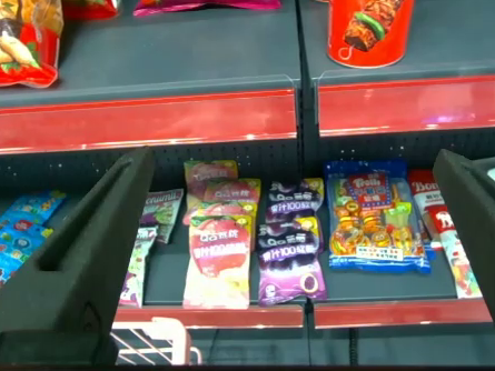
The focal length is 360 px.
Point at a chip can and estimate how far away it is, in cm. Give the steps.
Location: (372, 0)
Opposite edges: (329, 19), (409, 19)
Span in pixels = 409 - 329 = 80 px
Physical span ≈ 6.0 cm
Depth = focal length * physical span / span in pixels = 360 * 6.0 / 80 = 27.0 cm
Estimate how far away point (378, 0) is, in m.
0.26
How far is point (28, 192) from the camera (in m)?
0.80
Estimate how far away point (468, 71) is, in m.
0.27
